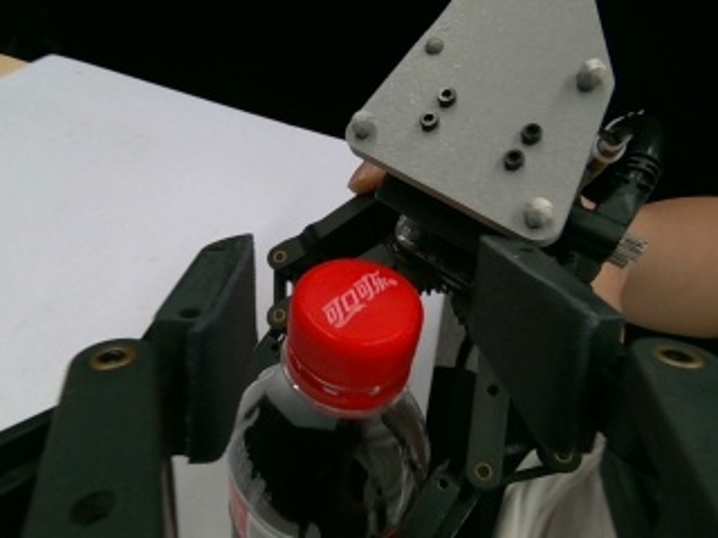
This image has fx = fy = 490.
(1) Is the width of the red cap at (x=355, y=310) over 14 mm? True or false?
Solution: True
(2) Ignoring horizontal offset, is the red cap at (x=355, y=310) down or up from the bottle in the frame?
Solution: up
